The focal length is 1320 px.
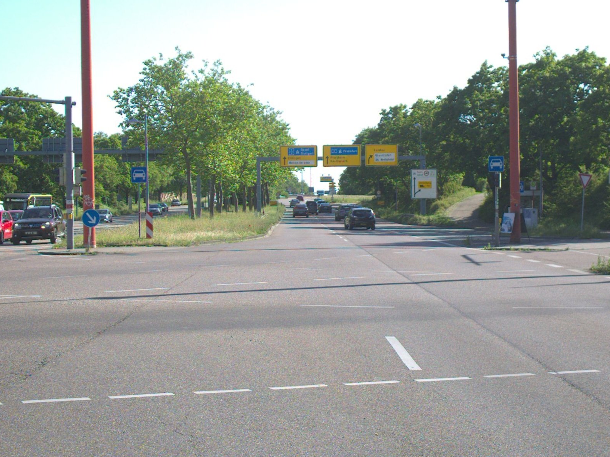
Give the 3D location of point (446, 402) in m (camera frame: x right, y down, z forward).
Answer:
(1.15, 1.40, 10.74)

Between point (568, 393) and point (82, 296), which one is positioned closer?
point (568, 393)

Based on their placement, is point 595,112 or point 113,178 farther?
point 595,112

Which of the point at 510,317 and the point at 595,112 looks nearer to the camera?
the point at 510,317

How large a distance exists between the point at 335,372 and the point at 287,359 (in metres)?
1.13

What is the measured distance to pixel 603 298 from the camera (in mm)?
21845

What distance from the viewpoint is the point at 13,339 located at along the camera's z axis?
15.2m

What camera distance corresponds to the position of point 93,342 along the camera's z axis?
1494 centimetres

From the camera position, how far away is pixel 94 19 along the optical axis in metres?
47.7

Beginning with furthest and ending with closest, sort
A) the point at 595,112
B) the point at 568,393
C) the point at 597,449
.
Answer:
the point at 595,112 → the point at 568,393 → the point at 597,449

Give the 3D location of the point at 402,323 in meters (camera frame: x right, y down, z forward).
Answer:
(1.28, 1.24, 17.37)

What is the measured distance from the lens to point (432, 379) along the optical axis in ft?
39.7

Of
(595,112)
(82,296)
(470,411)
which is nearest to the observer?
(470,411)

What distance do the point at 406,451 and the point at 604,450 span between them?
1291 mm

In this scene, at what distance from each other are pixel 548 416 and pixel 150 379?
372 cm

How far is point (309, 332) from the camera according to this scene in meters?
16.2

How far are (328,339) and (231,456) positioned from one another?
23.0 feet

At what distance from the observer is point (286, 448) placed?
863cm

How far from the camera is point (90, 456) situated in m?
8.36

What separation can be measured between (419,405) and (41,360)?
449cm

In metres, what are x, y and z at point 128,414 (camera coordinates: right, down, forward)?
(-1.35, 1.42, 10.09)

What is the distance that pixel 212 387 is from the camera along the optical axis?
37.6ft

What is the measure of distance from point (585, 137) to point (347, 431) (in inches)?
2689
